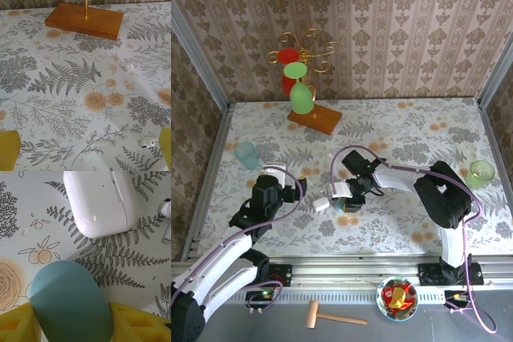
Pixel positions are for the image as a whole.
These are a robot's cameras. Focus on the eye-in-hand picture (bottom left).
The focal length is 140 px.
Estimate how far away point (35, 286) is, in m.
0.08
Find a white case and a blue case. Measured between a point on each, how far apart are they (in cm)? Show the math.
White case: at (100, 200), depth ≈ 8.8 cm
Blue case: at (68, 292), depth ≈ 7.8 cm
Gap across the image ≈ 5.9 cm
Depth gap = 8.8 − 7.8 = 1.0 cm
Total distance = √(gap across the image² + depth gap²) = √(5.9² + 1.0²) = 6.0 cm
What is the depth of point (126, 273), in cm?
10.4
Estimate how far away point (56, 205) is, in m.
0.11
